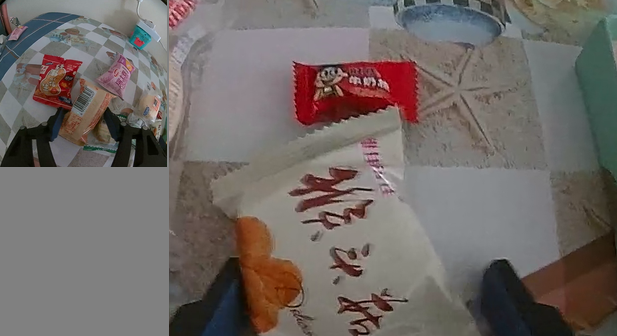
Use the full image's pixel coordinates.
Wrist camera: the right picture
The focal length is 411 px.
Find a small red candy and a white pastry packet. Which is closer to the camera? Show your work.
Small red candy: pixel (356, 92), depth ≈ 13.4 cm
White pastry packet: pixel (349, 278), depth ≈ 10.4 cm
Comparison: 10.4 < 13.4
Closer: white pastry packet
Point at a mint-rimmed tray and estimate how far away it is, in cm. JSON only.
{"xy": [616, 152], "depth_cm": 12.2}
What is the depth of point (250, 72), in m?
0.155
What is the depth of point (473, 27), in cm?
16.5
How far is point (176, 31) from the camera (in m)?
0.122
